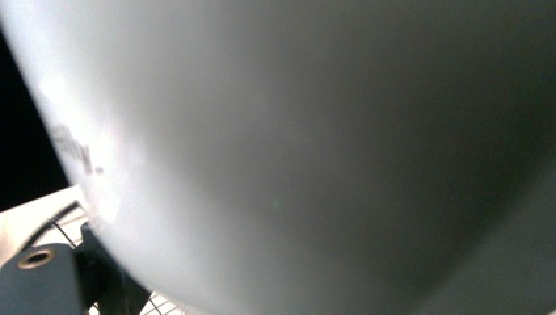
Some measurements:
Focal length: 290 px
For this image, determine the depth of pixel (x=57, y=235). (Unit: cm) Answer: Roughly 33.2 centimetres
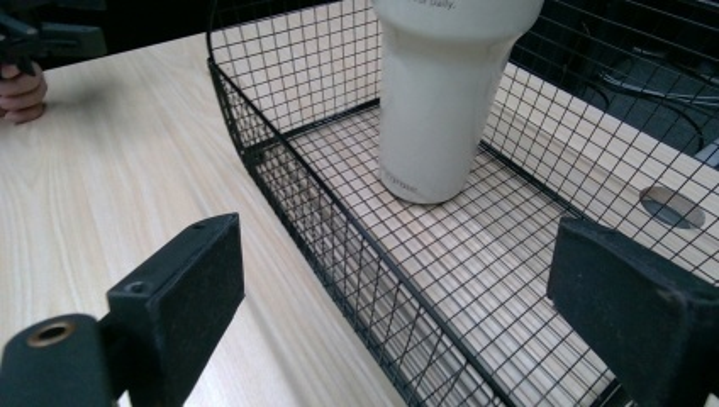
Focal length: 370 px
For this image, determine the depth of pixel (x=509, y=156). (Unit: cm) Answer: Roughly 35.1 centimetres
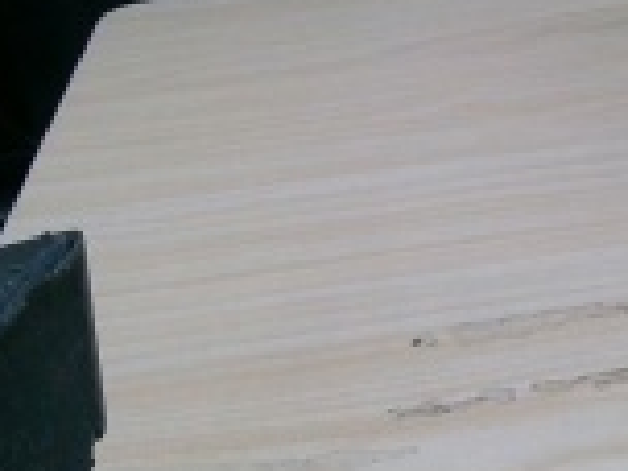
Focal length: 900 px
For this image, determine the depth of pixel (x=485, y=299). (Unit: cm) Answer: Roughly 24.4 centimetres
